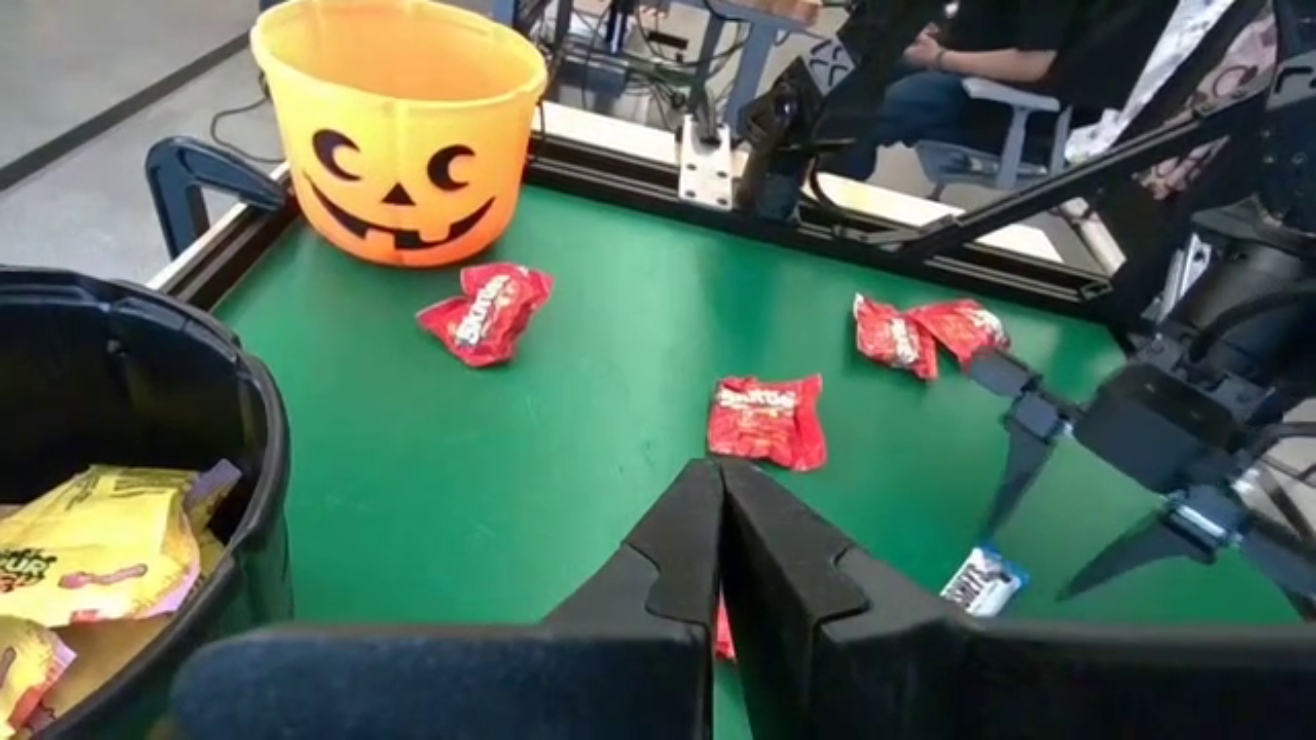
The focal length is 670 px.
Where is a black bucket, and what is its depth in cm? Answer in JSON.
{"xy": [134, 389], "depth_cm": 25.0}
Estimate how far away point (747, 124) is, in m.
0.578
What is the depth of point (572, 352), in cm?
45.1
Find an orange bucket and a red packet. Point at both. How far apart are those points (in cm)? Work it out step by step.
Orange bucket: at (408, 81), depth ≈ 50.5 cm
Red packet: at (765, 428), depth ≈ 42.5 cm
Offset in the image plane ≈ 36.6 cm
Depth offset = 50.5 - 42.5 = 8.0 cm
Distance = sqrt(offset in the image plane^2 + depth offset^2) = sqrt(36.6^2 + 8.0^2) = 37.5 cm
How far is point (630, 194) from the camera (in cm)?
59.7
